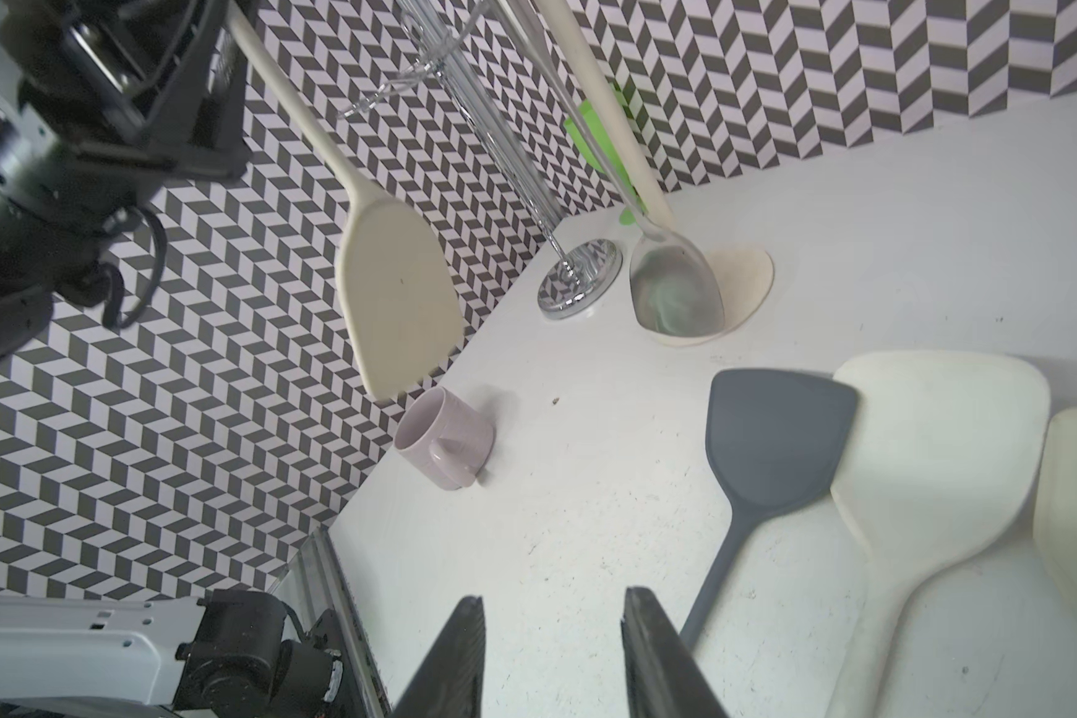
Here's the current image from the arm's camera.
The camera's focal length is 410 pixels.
Q1. Give me the width of the whole pink mug, please.
a) 4.9 inches b) 3.2 inches
A1. a

Q2. Which one's nearer, the whole pink mug or the metal spoon?
a) the metal spoon b) the whole pink mug
A2. a

Q3. For the log: distance between the table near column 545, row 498 and the gray spatula near column 780, row 427?
a) 8.4 inches b) 3.9 inches c) 12.4 inches d) 5.7 inches
A3. a

Q4. Range to the table?
a) 23.9 inches b) 10.8 inches c) 7.2 inches d) 16.0 inches
A4. d

